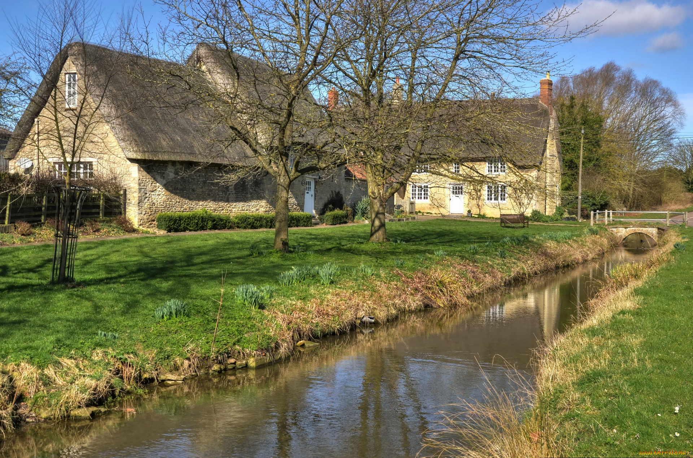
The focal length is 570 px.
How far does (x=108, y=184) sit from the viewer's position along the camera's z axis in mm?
20562

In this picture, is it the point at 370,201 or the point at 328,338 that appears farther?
the point at 370,201

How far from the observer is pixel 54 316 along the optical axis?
27.9 ft

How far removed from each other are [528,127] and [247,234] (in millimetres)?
10185

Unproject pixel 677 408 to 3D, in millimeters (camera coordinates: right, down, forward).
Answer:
(3021, 1633, 5199)

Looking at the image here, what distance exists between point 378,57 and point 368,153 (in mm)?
4273

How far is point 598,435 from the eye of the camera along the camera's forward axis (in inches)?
197

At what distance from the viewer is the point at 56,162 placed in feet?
68.3

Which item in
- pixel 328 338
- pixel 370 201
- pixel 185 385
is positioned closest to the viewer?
pixel 185 385

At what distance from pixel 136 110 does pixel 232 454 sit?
58.8ft

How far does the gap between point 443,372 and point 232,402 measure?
315 cm

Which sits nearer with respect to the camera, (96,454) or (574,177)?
(96,454)

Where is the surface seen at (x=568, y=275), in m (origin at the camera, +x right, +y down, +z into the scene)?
(7.11, 1.50, 18.23)

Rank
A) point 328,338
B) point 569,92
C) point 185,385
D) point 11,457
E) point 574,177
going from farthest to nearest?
point 569,92 → point 574,177 → point 328,338 → point 185,385 → point 11,457

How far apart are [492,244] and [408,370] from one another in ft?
35.7

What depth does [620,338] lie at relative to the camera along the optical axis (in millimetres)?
7949

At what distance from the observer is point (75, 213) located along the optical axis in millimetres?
10703

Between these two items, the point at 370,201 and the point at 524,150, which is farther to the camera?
the point at 370,201

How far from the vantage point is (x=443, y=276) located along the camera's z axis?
1370cm

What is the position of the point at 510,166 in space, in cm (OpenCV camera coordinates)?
(416, -158, 1444)

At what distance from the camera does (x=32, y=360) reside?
689 cm

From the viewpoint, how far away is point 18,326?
26.1 ft

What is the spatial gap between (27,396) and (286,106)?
8.35m
